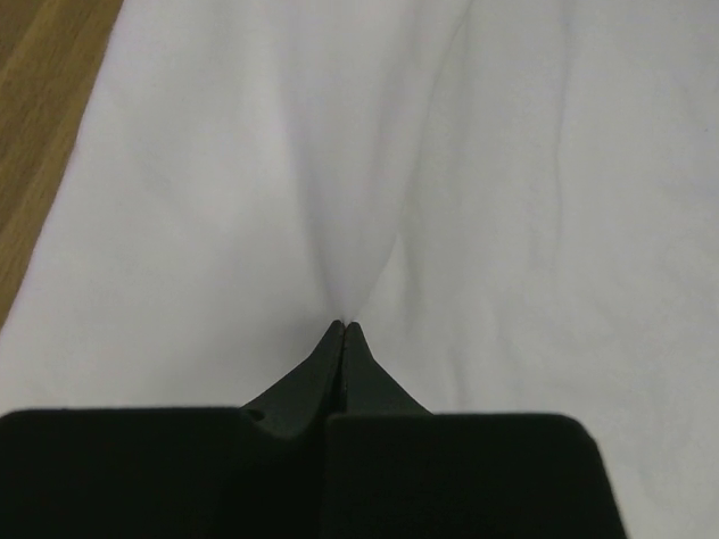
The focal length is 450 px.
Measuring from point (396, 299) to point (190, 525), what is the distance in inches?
5.53

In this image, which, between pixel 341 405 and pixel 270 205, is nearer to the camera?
pixel 341 405

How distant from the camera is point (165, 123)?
14.4cm

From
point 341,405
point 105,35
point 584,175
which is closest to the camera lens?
point 341,405

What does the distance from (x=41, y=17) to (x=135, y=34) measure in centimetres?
3.0

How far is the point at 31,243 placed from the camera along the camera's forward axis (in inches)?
6.01

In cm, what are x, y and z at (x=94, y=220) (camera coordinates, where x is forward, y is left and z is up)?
(14.9, 8.9, 1.7)

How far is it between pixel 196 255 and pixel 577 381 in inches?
6.24

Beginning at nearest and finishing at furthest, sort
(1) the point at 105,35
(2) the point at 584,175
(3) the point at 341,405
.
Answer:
(3) the point at 341,405, (1) the point at 105,35, (2) the point at 584,175

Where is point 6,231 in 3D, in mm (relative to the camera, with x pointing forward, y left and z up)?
(151, 120, 13)

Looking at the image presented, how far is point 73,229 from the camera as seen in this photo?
149 millimetres

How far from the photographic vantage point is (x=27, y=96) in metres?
0.144

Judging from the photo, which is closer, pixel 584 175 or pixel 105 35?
pixel 105 35

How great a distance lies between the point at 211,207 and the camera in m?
0.152

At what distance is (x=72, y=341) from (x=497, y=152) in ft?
0.542

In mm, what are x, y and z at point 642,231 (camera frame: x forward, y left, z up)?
(171, -110, 15)

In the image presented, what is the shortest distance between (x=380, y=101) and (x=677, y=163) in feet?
0.383

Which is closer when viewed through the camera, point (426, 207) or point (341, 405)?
point (341, 405)

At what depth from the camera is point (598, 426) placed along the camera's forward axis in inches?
7.40

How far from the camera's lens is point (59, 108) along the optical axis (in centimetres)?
14.5

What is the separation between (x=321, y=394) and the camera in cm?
8.6

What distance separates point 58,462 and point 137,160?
13.5 cm

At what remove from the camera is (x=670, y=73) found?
161 mm
